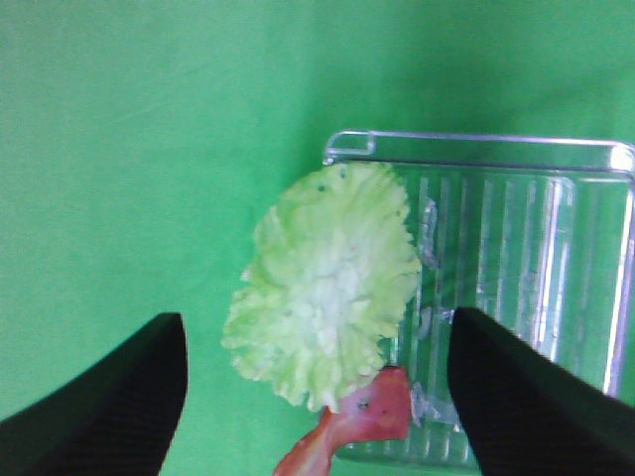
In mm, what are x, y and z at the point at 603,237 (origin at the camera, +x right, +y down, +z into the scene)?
(150, 11, 257)

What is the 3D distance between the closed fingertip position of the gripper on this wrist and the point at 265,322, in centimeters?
8.5

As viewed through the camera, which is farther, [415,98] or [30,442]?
[415,98]

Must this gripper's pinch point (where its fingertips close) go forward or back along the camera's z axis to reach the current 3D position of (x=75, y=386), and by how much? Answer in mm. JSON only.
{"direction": "back", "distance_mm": 36}

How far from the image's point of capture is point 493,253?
0.263 m

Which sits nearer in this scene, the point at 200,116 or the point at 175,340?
the point at 175,340

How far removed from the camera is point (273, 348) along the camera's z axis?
0.206 m

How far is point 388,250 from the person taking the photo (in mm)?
255

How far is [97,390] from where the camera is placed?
8.2 centimetres

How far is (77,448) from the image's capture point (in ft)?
0.224

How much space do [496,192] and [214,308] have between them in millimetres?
168

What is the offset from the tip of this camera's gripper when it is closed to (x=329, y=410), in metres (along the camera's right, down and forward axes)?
(0.007, 0.061, 0.114)

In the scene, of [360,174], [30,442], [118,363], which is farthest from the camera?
[360,174]

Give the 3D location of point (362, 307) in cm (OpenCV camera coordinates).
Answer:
(2.3, 4.5, 24.1)

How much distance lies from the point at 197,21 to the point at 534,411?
0.798 feet

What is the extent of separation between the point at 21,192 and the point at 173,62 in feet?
0.380

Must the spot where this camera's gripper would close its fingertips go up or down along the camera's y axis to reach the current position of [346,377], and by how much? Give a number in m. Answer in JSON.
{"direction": "down", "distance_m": 0.045}

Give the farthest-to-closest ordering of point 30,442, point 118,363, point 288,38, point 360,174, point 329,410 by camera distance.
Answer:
point 288,38 → point 329,410 → point 360,174 → point 118,363 → point 30,442

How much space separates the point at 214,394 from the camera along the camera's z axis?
0.291 metres

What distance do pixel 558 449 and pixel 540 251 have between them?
0.206 m

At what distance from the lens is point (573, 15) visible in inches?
9.55

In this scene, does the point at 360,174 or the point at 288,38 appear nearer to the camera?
the point at 360,174

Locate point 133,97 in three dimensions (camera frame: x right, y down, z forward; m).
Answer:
(-0.099, -0.065, 0.268)

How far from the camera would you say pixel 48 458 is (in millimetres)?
62

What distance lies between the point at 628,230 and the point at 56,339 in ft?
1.067

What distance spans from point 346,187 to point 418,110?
7.4 cm

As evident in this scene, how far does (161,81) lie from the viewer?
26.5 centimetres
